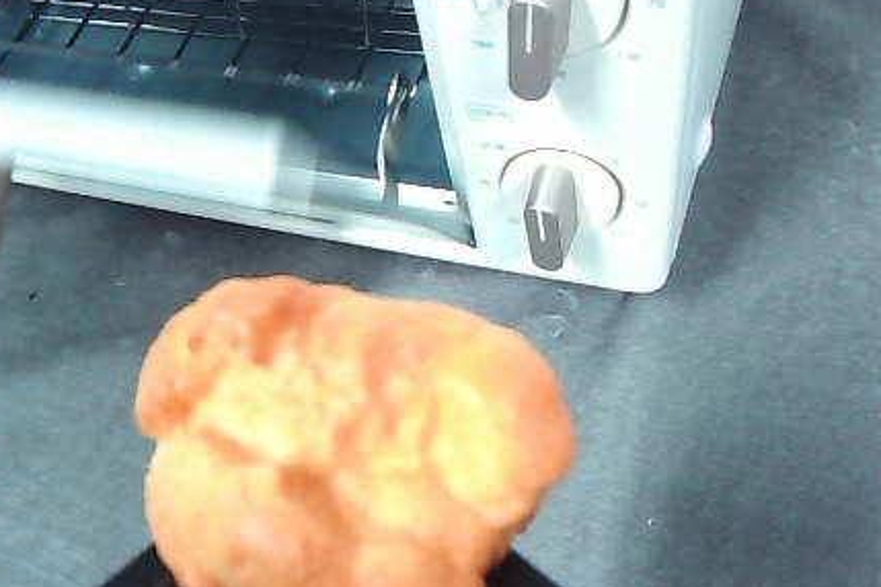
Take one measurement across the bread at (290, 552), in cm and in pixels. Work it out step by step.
True size: about 3.7 cm
Endpoints: (157, 552), (508, 552)
Size in the image = 508 - 157 = 351 px
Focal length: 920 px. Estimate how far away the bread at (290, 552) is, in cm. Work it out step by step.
Distance = focal length * true size / size in the image = 920 * 3.7 / 351 = 9.7 cm
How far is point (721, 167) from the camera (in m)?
0.364
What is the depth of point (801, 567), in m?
0.285
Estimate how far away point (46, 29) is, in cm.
47.2
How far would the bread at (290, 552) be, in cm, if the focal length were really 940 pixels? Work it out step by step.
Distance = focal length * true size / size in the image = 940 * 3.7 / 351 = 9.9 cm
